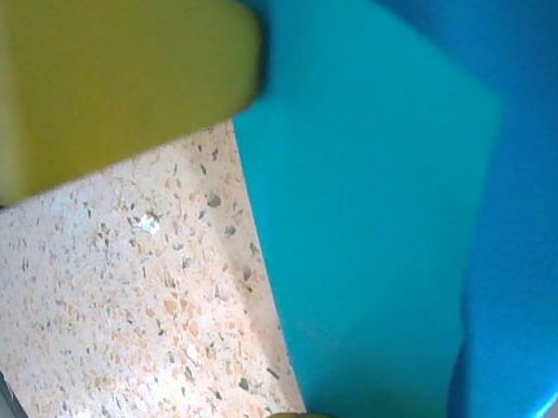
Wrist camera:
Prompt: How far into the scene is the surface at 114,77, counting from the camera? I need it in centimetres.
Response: That's 6.4 cm.

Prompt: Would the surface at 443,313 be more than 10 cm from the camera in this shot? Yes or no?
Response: No

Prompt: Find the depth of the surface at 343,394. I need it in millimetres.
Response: The camera is 84 mm from the surface at 343,394.

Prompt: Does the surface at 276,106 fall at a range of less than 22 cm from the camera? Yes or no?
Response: Yes

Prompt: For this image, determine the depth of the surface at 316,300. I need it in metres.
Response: About 0.087 m from the camera.

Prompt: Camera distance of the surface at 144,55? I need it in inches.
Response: The camera is 2.6 in from the surface at 144,55.

